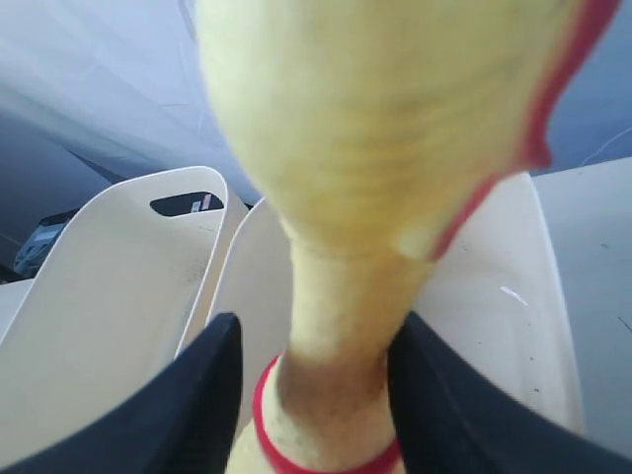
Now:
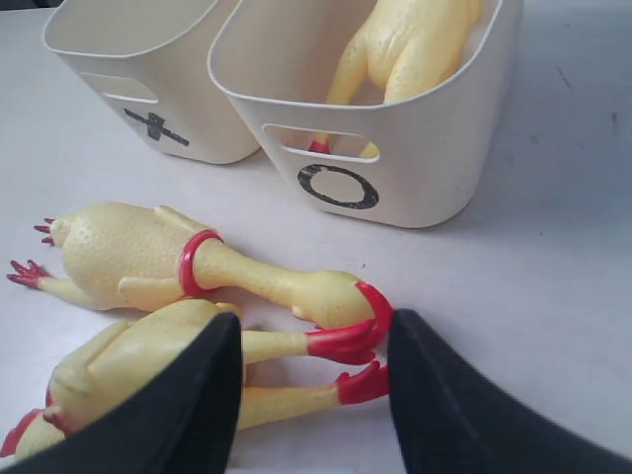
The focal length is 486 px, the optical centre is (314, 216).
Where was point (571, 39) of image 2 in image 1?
[621, 263]
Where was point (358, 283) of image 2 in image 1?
out of view
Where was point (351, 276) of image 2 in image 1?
out of view
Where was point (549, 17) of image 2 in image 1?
[576, 229]
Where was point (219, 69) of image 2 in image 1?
out of view
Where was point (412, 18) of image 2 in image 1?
hidden
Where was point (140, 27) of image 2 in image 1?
[77, 368]
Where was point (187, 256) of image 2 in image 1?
out of view
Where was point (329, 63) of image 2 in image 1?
hidden
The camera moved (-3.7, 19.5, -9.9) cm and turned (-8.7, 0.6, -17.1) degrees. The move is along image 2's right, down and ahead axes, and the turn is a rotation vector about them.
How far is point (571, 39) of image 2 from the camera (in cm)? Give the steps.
In image 1: (621, 263)
Lens distortion: small
Without the rotation = (621, 263) rotated by (8.7, -0.6, 17.1) degrees = (593, 275)
Shift in y = 275 - 39 = 236 px
Pixels from centre = 275 - 216 = 59 px
Depth = (focal length * move down - pixels from centre * move ahead) / shift = (486 * 19.5 - 59 * (-9.9)) / 236 = (9477 - (-584.1)) / 236 = 10061.1 / 236 = 42.6 cm
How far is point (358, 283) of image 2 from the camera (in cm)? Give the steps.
In image 1: out of view, so can't triangulate
Depth ≈ 30.1 cm
